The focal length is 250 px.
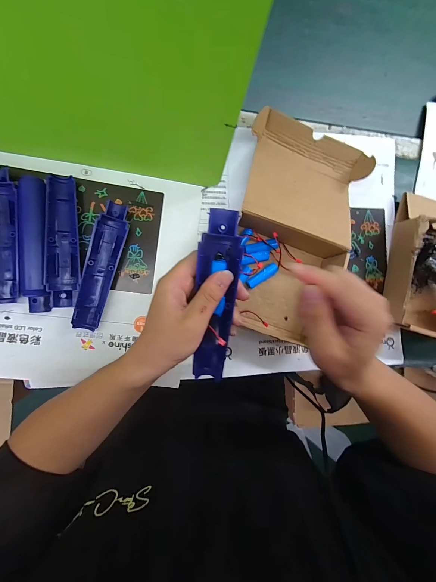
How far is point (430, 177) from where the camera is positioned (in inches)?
16.62

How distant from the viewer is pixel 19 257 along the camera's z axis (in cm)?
31.5

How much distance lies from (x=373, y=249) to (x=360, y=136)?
0.183 m

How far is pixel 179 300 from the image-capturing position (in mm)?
223

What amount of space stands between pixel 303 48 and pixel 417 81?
21.0 centimetres

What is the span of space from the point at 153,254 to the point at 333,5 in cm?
49.3

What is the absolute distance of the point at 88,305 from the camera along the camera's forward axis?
0.332 m

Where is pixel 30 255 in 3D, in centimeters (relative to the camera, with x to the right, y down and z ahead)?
(-23.7, -4.4, 31.7)

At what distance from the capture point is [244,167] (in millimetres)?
372

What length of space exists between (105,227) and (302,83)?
15.42 inches

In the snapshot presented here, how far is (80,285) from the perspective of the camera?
0.319 m

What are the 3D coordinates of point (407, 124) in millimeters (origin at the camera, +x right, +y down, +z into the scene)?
(323, -284, 428)

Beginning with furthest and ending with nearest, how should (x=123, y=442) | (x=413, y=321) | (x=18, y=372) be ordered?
(x=413, y=321), (x=123, y=442), (x=18, y=372)

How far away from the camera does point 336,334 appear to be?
0.198m

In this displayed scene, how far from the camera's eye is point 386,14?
0.420 m

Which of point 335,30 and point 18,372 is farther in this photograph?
point 335,30

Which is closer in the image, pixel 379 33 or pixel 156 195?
pixel 156 195

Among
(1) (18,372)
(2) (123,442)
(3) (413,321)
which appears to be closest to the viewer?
(1) (18,372)

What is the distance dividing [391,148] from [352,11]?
229 millimetres

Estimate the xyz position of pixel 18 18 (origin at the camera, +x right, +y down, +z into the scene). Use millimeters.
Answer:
(-292, -399, 368)

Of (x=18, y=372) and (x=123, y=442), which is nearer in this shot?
(x=18, y=372)

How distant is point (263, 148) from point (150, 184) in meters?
0.173

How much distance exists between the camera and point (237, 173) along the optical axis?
0.373m
